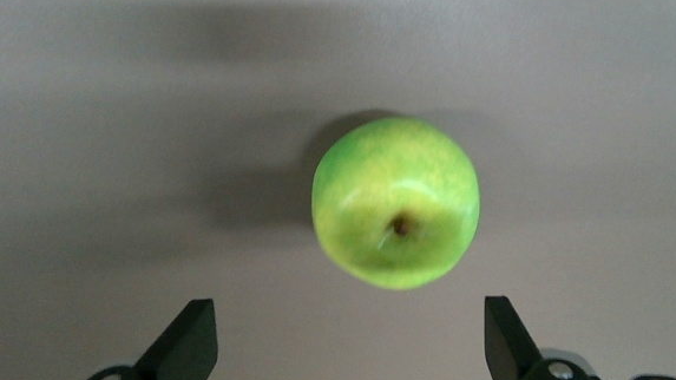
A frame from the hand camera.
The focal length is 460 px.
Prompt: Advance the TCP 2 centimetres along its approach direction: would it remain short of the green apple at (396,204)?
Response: Yes

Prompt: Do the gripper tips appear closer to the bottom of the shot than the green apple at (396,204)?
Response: Yes

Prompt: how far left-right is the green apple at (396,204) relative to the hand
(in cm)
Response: right: 2

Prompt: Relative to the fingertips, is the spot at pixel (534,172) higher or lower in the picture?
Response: Higher

